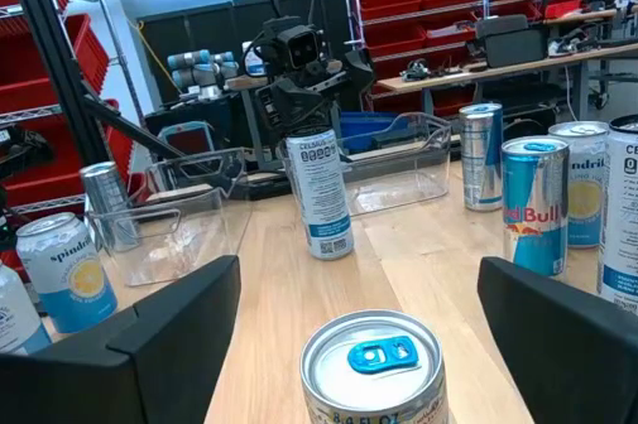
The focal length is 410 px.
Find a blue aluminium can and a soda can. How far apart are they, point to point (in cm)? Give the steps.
Blue aluminium can: at (481, 115), depth: about 50.8 cm
Soda can: at (373, 362), depth: about 18.9 cm
Gap in the image plane: about 25.1 cm
Depth gap = 50.8 - 18.9 = 31.9 cm
Distance = sqrt(gap in the image plane^2 + depth gap^2) = sqrt(25.1^2 + 31.9^2) = 40.6 cm
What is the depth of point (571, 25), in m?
3.194
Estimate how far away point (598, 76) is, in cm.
361.4
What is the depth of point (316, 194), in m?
0.459
